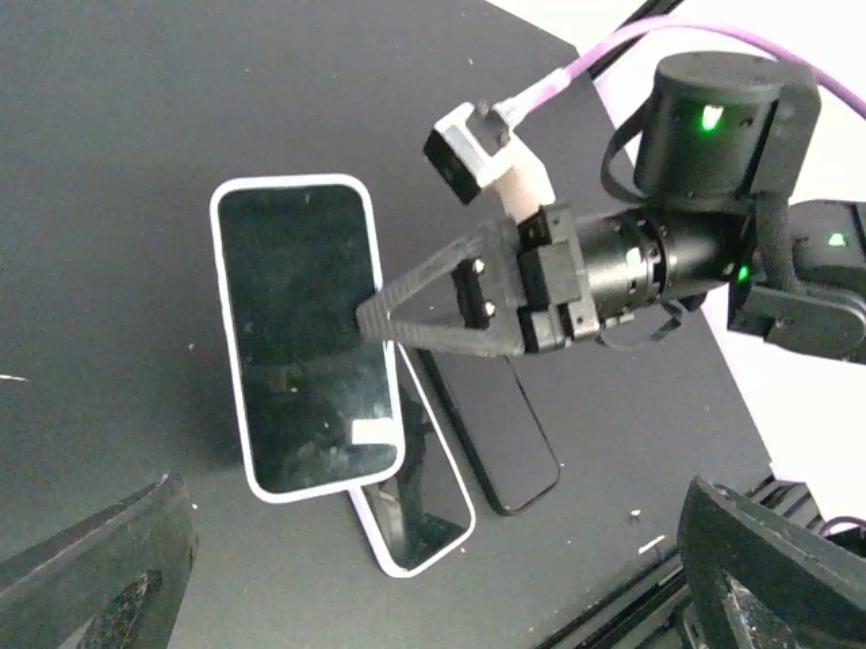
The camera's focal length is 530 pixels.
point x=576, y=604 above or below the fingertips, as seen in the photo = below
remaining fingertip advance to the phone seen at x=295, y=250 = 16.8 centimeters
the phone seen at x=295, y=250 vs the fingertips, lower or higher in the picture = higher
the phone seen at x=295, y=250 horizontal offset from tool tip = left: 6.8 centimeters
